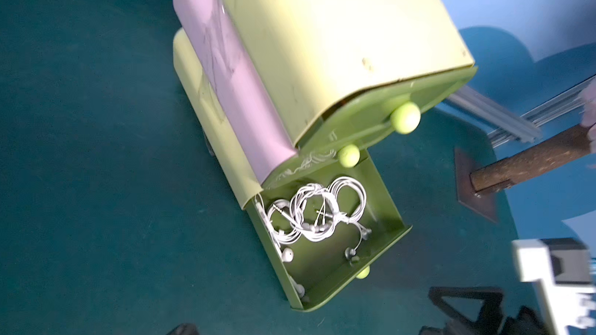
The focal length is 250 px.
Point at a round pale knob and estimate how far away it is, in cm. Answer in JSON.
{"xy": [404, 116], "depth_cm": 19.5}
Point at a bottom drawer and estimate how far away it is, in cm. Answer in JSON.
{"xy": [321, 270], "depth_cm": 32.5}
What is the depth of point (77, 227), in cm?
22.8
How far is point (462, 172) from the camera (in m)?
0.563
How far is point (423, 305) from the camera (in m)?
0.389
